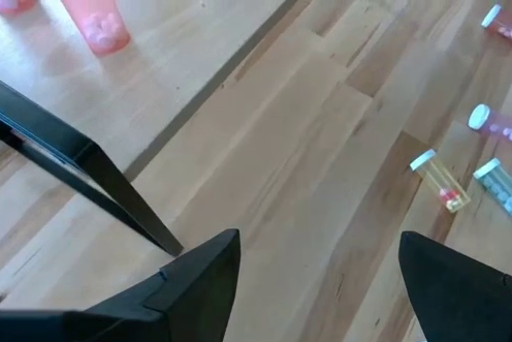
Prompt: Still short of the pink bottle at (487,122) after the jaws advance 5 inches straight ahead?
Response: yes

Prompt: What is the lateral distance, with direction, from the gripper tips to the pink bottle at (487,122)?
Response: 8.1 inches right

